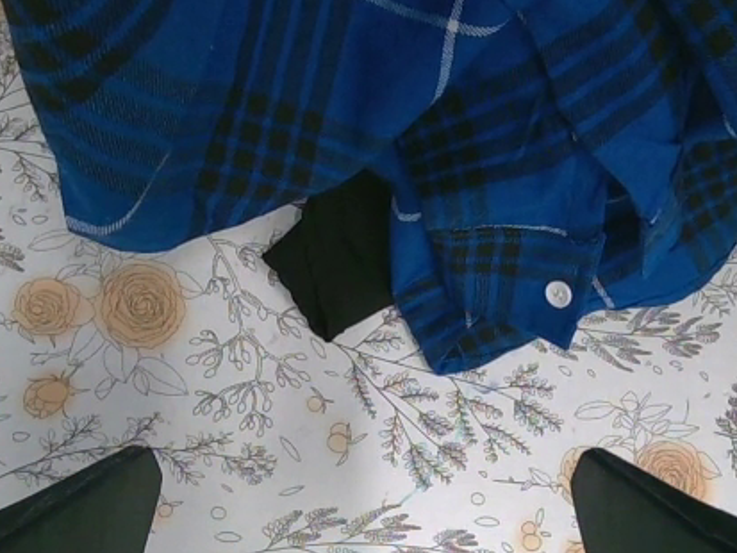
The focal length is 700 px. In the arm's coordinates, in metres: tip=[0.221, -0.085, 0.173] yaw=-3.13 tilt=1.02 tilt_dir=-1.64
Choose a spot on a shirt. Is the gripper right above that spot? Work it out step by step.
Shirt: at (573, 107)
Spot straight below the gripper: (317, 468)
Gap right in the picture: about 0.074 m
Gap up in the picture: about 0.116 m
Picture right, in the arm's axes = (cos(yaw), sin(yaw)) = (cos(-3.13), sin(-3.13)) = (-1.000, -0.012)
Picture up, in the arm's axes = (-sin(yaw), cos(yaw)) = (0.012, -1.000)
Move = gap right * picture right + gap up * picture up = 0.074 * (-1.000, -0.012) + 0.116 * (0.012, -1.000) = (-0.073, -0.117) m
New position = tip + move = (0.221, -0.085) + (-0.073, -0.117) = (0.148, -0.202) m
Distance to move = sqrt((-0.073)^2 + (-0.117)^2) = 0.138 m
Lined up (within 0.02 m)? 0.138 >= 0.02, so no
